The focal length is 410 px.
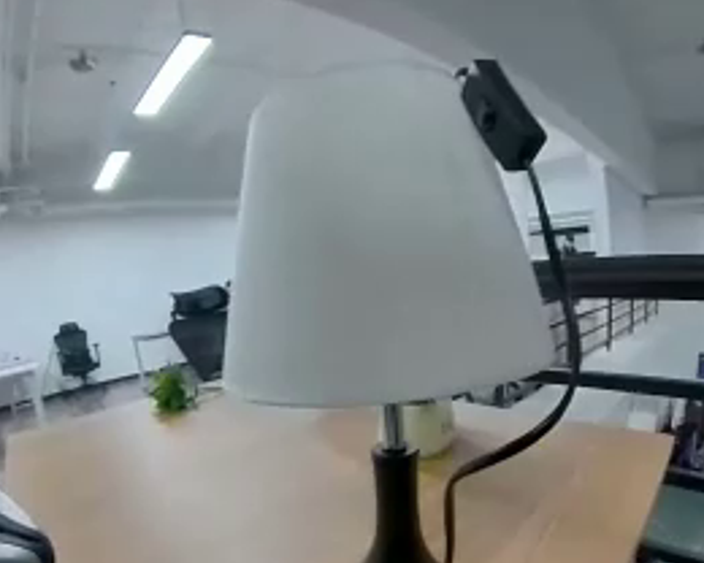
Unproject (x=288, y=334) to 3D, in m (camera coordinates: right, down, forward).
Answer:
(-0.033, 0.027, 0.211)

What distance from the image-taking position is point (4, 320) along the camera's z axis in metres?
4.236

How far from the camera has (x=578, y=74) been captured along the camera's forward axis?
3039 millimetres

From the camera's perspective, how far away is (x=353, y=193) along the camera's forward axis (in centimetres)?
20.8

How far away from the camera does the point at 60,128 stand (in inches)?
157.53

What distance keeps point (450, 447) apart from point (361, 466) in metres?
0.142

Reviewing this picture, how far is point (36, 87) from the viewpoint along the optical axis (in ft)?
10.427

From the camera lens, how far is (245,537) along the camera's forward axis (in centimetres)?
36.8

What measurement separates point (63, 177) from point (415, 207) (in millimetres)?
6295

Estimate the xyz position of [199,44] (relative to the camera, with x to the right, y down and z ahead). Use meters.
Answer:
(-0.965, -1.650, 2.604)

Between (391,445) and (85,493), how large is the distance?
514mm

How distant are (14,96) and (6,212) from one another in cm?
214.2

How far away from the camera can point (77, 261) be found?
4.915 meters

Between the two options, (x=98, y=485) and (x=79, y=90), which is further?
(x=79, y=90)

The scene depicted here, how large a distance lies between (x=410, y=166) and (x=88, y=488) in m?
0.637

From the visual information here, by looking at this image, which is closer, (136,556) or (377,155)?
(377,155)

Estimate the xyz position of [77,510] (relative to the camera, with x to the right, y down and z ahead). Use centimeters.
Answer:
(-37.9, 30.0, 42.2)

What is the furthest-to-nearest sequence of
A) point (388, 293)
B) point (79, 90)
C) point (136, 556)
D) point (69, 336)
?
point (69, 336) > point (79, 90) > point (136, 556) > point (388, 293)

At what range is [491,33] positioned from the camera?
7.066 feet

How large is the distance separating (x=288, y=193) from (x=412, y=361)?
0.362 ft

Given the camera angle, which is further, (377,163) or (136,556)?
(136,556)

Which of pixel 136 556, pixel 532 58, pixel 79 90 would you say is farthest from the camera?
pixel 79 90

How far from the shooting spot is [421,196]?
20.4cm
